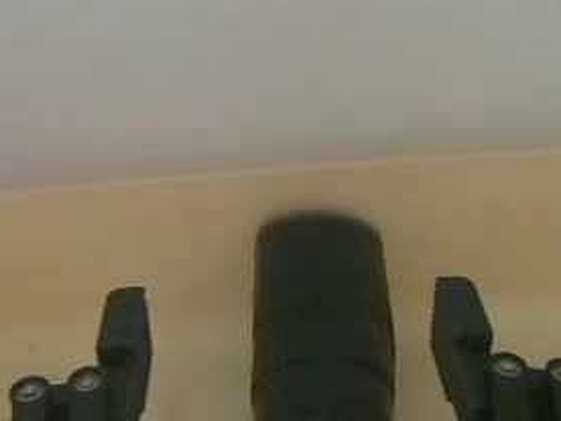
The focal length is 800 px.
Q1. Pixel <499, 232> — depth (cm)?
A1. Roughly 31.7 cm

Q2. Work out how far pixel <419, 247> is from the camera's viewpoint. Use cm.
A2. Roughly 32.2 cm

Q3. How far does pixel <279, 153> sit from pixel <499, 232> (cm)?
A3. Roughly 9.7 cm

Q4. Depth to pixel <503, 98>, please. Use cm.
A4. Roughly 32.7 cm

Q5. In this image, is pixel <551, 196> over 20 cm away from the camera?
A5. Yes

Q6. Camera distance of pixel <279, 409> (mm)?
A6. Roughly 260 mm

